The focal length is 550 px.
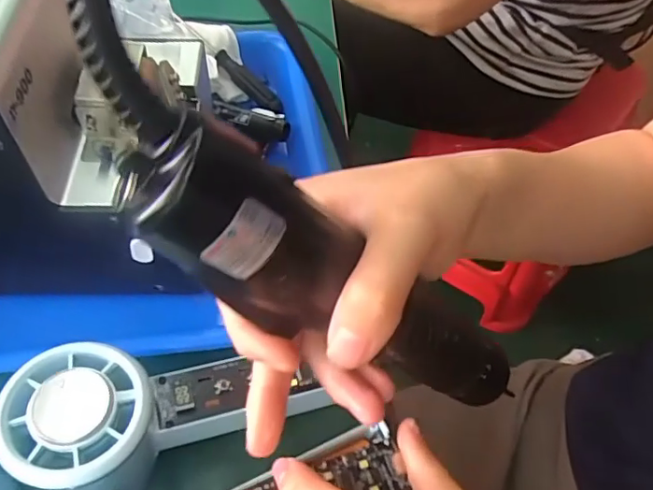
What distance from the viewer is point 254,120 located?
370 mm

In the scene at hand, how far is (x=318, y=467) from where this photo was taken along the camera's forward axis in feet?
0.762

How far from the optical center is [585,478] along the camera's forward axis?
31.8cm

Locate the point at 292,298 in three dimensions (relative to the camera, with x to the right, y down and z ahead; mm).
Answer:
(-11, 17, 175)

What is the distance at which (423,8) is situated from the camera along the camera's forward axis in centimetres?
46.7

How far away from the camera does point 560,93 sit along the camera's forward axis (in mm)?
726

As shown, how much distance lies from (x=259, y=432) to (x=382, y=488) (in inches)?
2.54

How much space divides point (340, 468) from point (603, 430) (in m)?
0.184

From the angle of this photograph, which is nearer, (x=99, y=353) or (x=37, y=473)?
(x=37, y=473)

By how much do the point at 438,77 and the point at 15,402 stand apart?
602 mm

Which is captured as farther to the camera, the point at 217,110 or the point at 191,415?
the point at 217,110

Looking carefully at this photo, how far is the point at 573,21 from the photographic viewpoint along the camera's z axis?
25.22 inches

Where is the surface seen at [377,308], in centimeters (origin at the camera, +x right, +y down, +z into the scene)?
(1.5, 1.9, 16.7)

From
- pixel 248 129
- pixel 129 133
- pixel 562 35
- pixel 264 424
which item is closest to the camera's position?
pixel 264 424

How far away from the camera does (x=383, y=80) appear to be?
0.696 m

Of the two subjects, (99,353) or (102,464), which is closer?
(102,464)

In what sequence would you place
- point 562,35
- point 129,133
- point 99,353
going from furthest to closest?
point 562,35
point 129,133
point 99,353

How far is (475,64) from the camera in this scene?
26.82 inches

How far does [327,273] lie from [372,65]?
55.1 centimetres

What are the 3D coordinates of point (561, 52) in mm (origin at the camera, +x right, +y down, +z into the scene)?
(287, -234, 677)

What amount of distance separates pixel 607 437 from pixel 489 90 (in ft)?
1.616

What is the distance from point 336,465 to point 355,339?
89mm

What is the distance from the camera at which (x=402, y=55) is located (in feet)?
2.189
